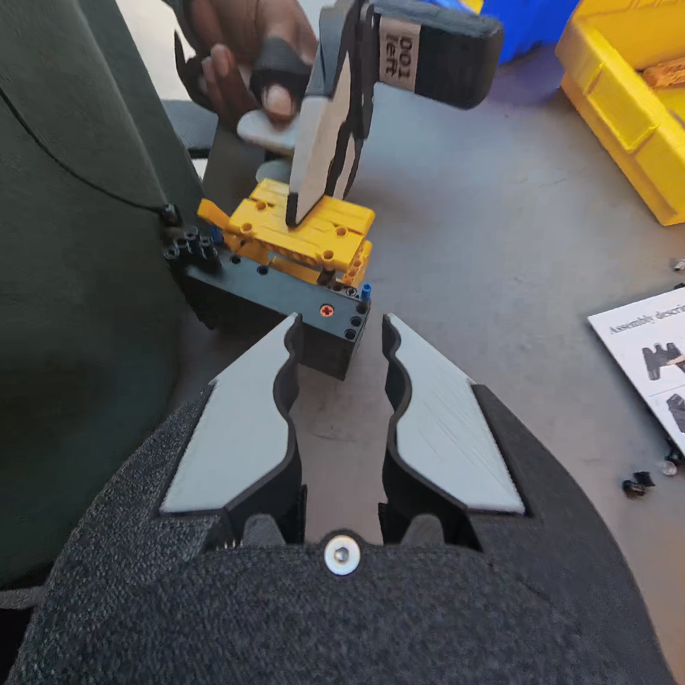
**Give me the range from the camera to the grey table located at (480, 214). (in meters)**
0.270 meters

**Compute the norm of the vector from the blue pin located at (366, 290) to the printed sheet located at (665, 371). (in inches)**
8.2 inches

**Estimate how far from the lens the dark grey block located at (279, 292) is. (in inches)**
6.3 inches

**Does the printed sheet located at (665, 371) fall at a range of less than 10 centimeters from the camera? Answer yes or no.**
no

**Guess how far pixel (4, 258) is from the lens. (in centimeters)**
11.2 centimeters

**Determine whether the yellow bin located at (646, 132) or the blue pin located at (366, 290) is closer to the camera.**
the blue pin

